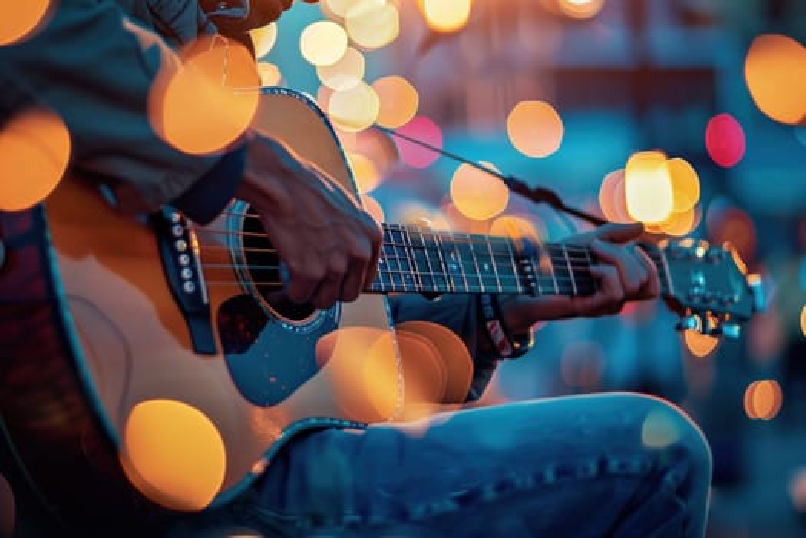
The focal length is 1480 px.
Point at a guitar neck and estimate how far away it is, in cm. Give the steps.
Position in the image: (485, 265)
Opposite edges: (381, 259), (667, 277)
Size in the image = √((667 - 381)² + (277 - 259)²) = 287 px
True size ≈ 35.8 cm
Distance = focal length · true size / size in the image = 1480 · 35.8 / 287 = 184.6 cm
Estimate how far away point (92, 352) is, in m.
1.290
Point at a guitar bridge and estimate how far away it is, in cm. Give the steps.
Position in the image: (184, 275)
Opposite edges: (165, 208), (209, 354)
Size in the image = √((209 - 165)² + (354 - 208)²) = 152 px
True size ≈ 14.3 cm
Distance = focal length · true size / size in the image = 1480 · 14.3 / 152 = 139.2 cm
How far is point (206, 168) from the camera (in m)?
1.327
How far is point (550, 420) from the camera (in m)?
1.408
